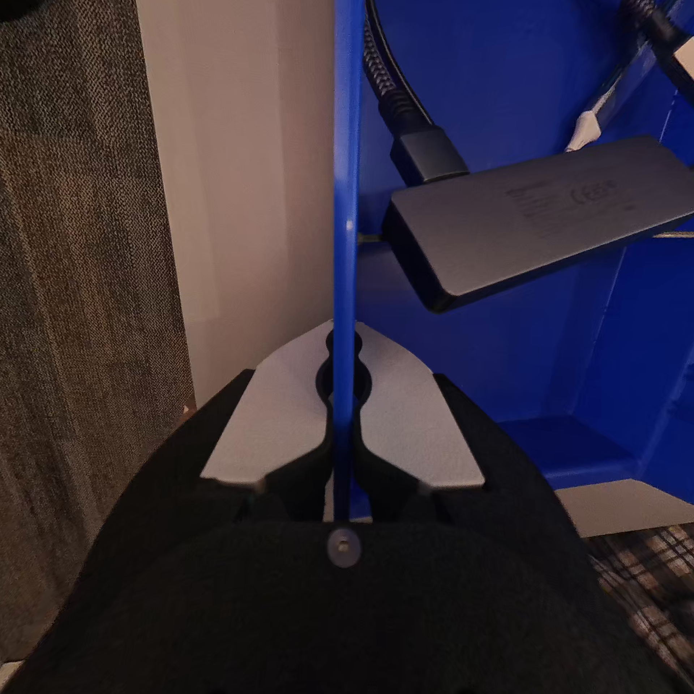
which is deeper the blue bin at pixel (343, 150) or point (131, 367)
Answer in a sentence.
Ranking the blue bin at pixel (343, 150) and point (131, 367) by depth, the farther comes out as point (131, 367).
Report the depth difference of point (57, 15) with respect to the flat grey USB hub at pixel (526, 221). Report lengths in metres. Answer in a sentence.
The extra depth of point (57, 15) over the flat grey USB hub at pixel (526, 221) is 0.543 metres.
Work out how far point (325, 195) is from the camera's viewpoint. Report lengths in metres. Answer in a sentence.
From where the picture was taken, point (325, 195) is about 0.149 metres away.
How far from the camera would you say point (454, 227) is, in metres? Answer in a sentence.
Seen from the camera, point (454, 227) lies at a depth of 0.072 metres.
